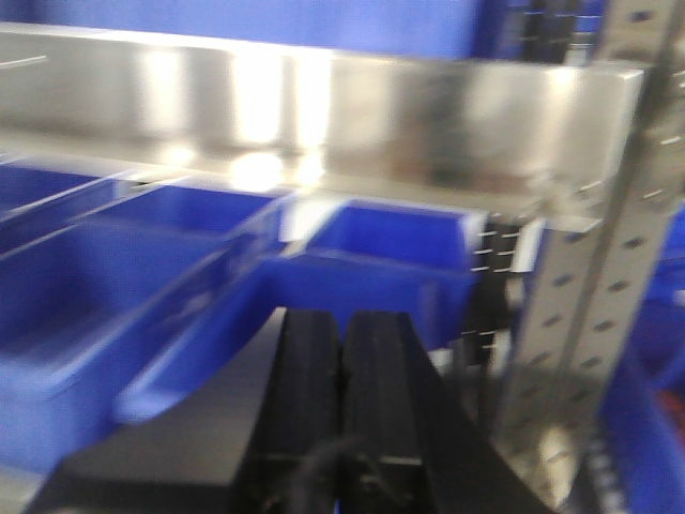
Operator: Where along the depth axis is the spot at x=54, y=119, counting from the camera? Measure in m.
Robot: 0.425
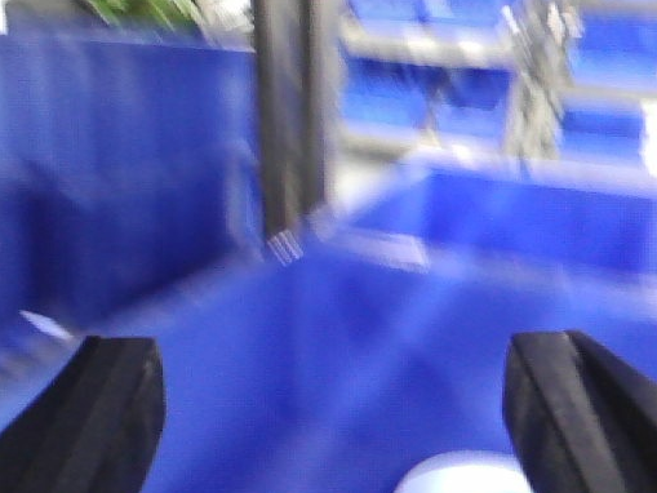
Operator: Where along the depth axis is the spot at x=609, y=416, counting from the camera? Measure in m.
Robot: 0.094
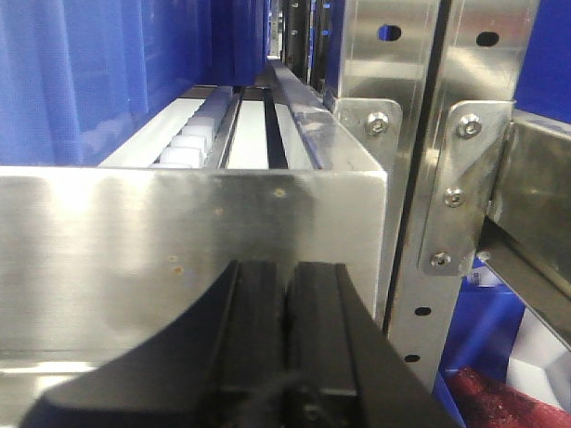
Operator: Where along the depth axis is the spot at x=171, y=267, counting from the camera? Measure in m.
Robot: 0.139
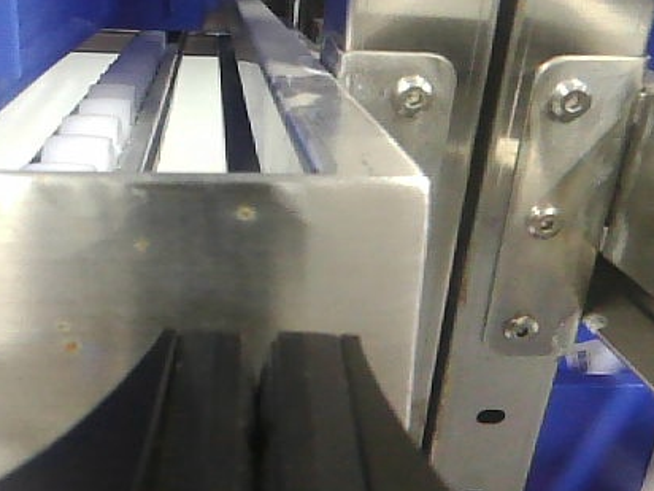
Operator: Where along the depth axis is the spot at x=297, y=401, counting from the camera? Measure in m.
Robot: 0.094
